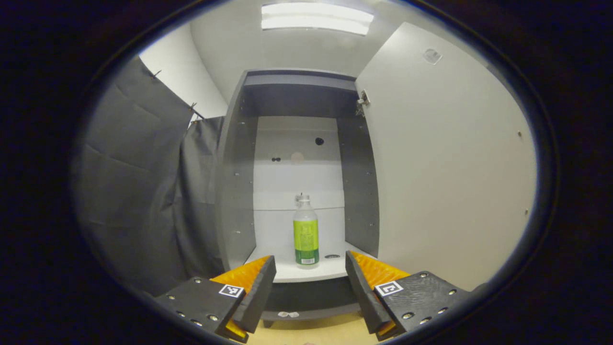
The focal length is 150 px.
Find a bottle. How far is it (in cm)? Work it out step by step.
Pixel: (305, 217)
Edge pixels: (293, 229), (317, 228)
Size in pixels = √((317 - 293)² + (229 - 228)²) = 24 px
Real size ≈ 6.1 cm
Distance from the camera = focal length × real size / size in pixels = 150 × 6.1 / 24 = 38.1 cm
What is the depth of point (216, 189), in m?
0.281
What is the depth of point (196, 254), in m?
0.686
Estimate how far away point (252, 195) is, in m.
0.568
